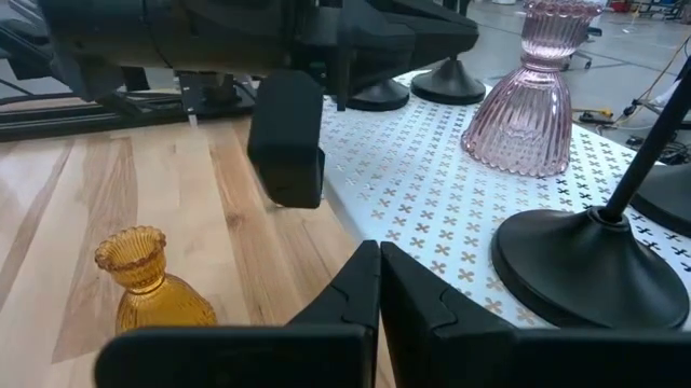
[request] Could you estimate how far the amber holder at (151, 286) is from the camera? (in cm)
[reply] approximately 23 centimetres
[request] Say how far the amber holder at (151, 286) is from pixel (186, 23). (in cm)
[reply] approximately 17 centimetres
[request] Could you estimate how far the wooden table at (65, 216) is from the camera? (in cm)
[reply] approximately 37 centimetres
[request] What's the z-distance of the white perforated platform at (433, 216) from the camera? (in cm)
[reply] approximately 17 centimetres
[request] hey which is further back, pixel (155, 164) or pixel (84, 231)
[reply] pixel (155, 164)
